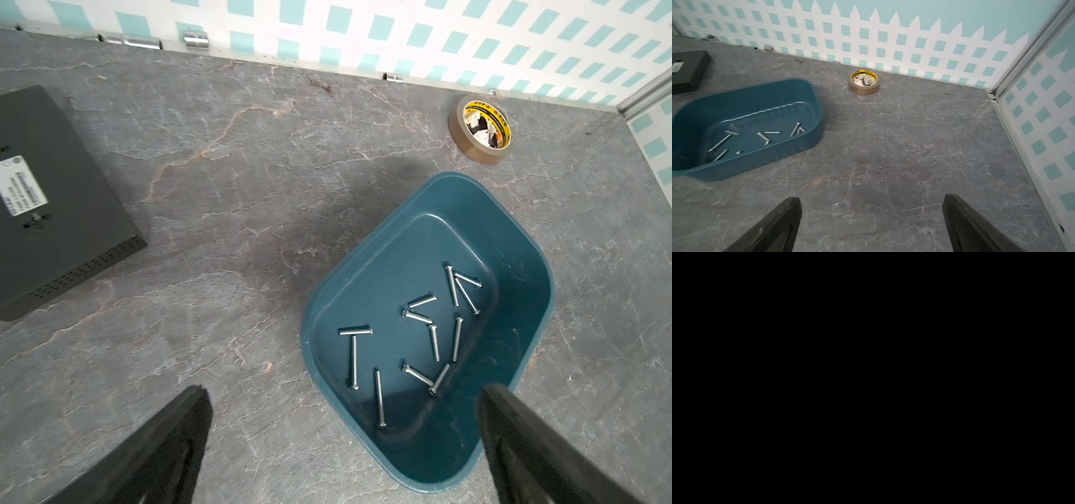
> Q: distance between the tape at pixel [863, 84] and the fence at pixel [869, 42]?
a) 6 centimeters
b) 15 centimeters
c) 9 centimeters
b
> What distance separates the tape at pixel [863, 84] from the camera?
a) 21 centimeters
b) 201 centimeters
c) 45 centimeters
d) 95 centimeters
c
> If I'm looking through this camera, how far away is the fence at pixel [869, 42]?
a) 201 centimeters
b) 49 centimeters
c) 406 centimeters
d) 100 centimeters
b
